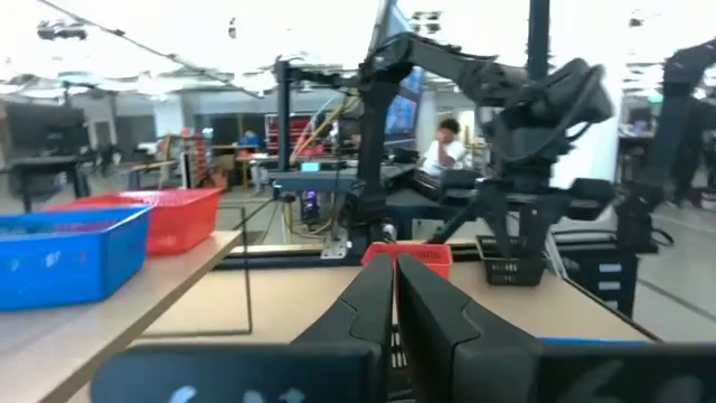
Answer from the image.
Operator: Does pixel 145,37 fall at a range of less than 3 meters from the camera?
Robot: No
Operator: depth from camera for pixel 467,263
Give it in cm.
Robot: Approx. 76.1 centimeters
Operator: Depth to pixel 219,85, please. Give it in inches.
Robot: Approx. 154.3 inches
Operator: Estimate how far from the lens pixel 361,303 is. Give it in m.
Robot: Approx. 0.072 meters
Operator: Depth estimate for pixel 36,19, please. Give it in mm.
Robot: Approx. 3472 millimeters
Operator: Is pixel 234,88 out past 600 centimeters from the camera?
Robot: No
